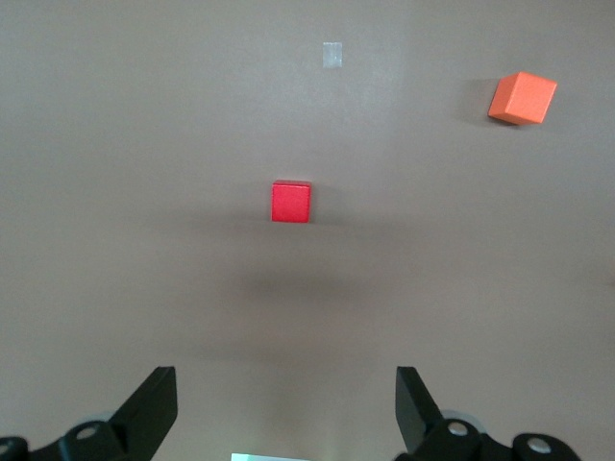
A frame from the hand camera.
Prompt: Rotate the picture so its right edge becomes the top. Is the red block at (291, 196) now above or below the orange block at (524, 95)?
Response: below

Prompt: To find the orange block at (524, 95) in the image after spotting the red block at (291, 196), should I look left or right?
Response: right

